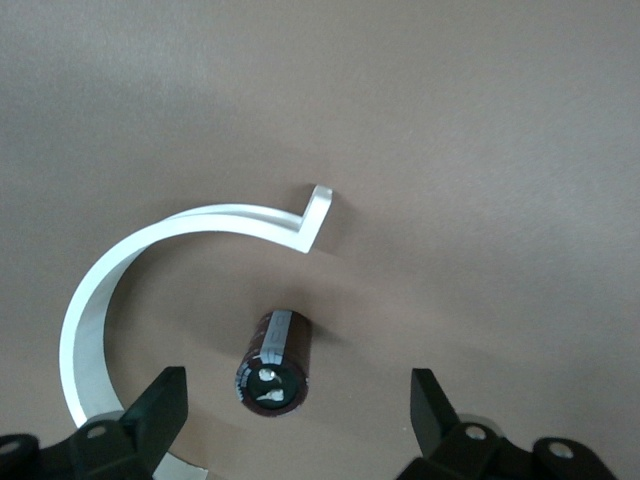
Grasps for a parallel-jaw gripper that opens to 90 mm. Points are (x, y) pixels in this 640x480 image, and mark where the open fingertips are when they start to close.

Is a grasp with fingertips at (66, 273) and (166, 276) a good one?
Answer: Yes

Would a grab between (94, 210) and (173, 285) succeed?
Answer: Yes

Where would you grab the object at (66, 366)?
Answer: [[118, 216], [169, 266]]

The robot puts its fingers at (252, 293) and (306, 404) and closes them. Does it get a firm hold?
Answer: Yes

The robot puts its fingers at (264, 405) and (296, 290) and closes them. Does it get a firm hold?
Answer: Yes

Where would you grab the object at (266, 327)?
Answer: [[226, 335], [333, 363]]

